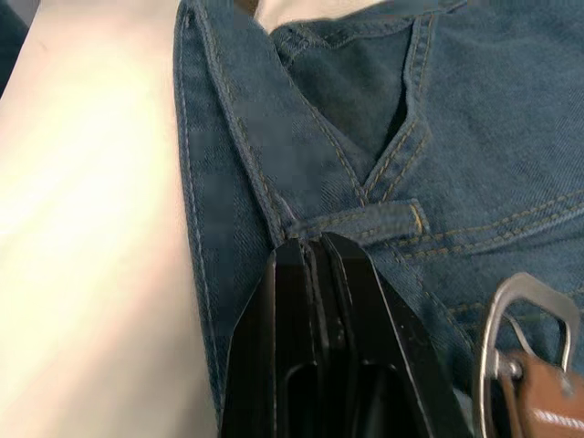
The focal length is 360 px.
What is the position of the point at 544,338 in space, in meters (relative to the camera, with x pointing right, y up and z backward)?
(0.075, -0.036, -0.106)

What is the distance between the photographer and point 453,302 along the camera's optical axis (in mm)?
108

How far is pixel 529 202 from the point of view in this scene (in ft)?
0.450

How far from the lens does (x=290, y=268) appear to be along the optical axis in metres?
0.072

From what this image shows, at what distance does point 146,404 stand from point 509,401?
9.7cm

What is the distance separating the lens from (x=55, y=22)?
0.211 m

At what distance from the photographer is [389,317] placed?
0.207 feet

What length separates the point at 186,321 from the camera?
0.110 metres

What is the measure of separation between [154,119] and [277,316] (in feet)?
0.406

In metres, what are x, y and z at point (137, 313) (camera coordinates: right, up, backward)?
(-0.050, -0.032, -0.115)

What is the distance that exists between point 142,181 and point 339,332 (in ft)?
0.352

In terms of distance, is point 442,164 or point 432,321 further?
point 442,164

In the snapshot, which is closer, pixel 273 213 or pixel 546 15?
pixel 273 213

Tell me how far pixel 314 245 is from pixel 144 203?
0.079 m

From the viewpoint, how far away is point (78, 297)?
122mm

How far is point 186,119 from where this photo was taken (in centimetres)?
14.3

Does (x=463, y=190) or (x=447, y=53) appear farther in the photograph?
(x=447, y=53)

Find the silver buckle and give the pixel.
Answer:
(525, 315)
